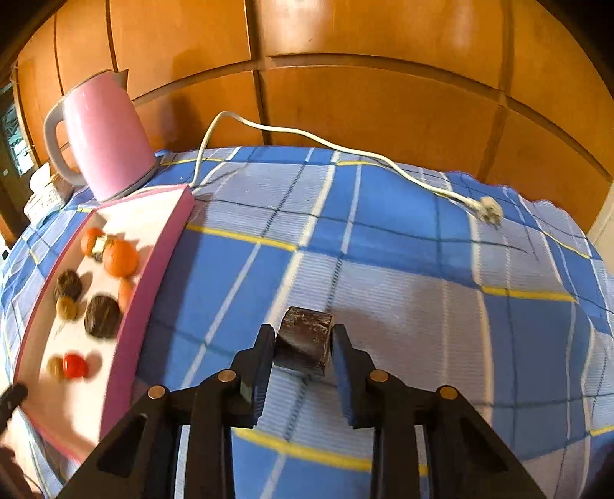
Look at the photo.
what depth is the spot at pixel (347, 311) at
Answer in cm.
17.0 centimetres.
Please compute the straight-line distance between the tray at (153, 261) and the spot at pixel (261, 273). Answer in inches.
3.8 inches.
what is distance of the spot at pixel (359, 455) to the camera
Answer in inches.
4.1 inches.
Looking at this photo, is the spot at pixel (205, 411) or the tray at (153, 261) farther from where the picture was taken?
The tray at (153, 261).
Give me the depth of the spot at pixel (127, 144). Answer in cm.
26.6 centimetres.
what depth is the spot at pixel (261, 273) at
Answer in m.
0.197 metres.
